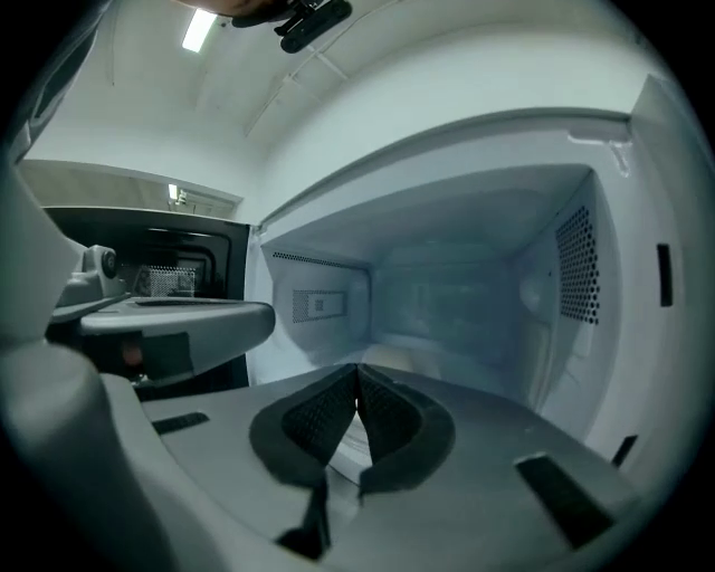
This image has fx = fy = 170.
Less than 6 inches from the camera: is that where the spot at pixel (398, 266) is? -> No
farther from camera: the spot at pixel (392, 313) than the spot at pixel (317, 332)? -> Yes
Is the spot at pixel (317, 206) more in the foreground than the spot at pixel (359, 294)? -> Yes
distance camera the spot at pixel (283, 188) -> 56.4 inches
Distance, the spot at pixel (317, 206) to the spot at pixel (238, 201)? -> 103.5 inches
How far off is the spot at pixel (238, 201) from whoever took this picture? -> 75.2 inches
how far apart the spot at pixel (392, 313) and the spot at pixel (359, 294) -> 3.6 inches
